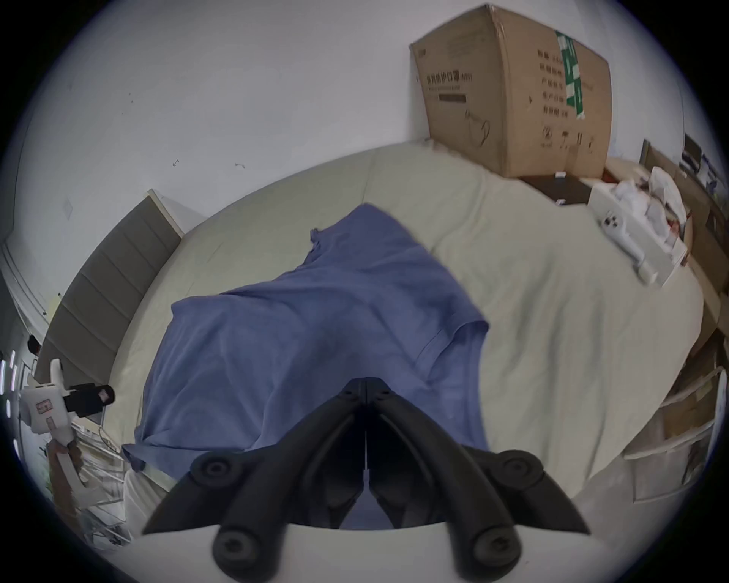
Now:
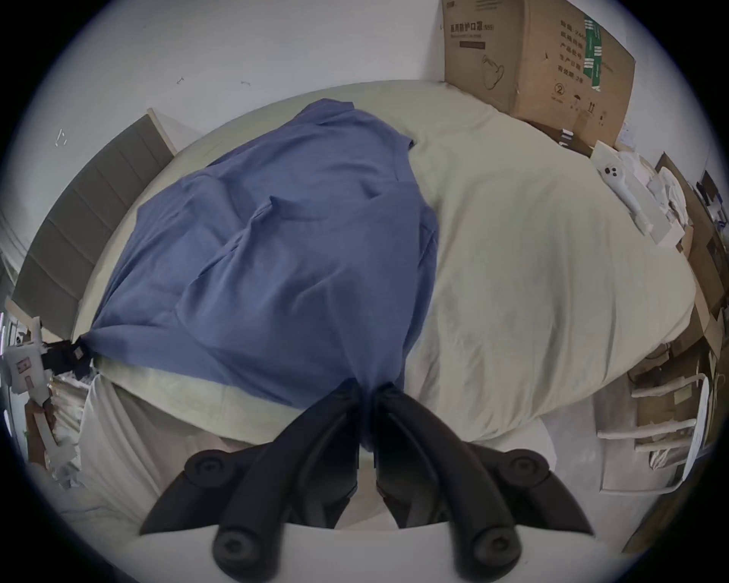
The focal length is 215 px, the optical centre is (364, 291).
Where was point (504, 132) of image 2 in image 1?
[503, 214]
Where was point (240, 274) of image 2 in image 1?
hidden
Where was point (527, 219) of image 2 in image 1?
[529, 356]
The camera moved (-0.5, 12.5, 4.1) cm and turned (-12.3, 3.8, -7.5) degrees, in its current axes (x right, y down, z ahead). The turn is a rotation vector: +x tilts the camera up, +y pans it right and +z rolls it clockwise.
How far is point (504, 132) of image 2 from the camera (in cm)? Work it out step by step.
In image 1: (503, 214)
Lens distortion: too large to triangulate
Depth ≈ 28.4 cm
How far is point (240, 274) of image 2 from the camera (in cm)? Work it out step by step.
In image 1: hidden, so can't triangulate
Depth ≈ 15.9 cm
